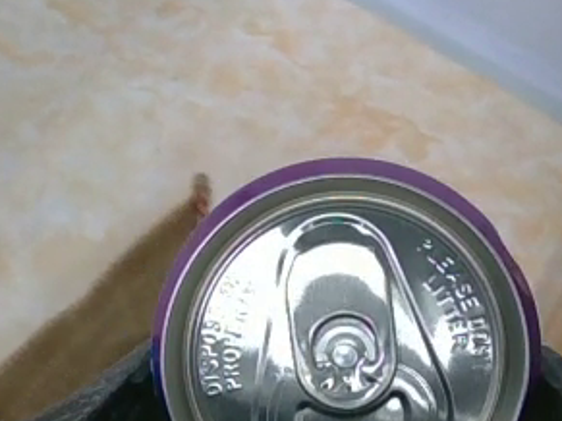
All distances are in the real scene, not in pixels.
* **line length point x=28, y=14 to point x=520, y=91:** 35 centimeters.
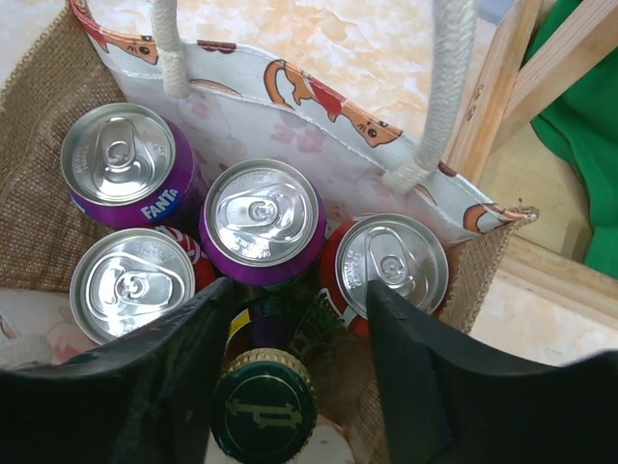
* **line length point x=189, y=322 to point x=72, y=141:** 13 centimeters.
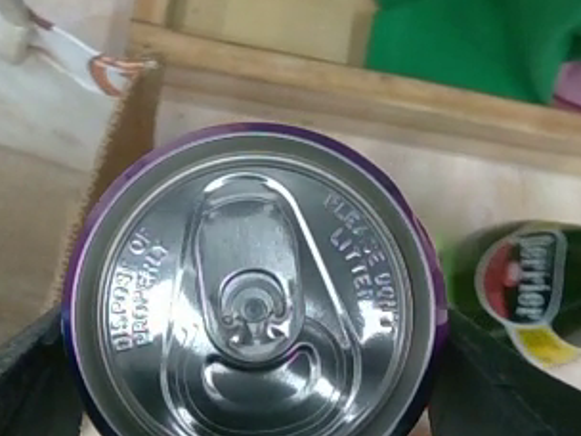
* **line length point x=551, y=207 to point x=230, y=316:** 34 centimeters.
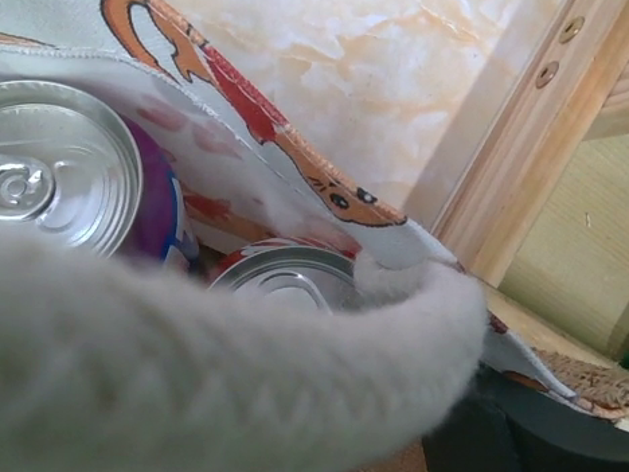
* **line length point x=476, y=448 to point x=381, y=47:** 19 centimeters.
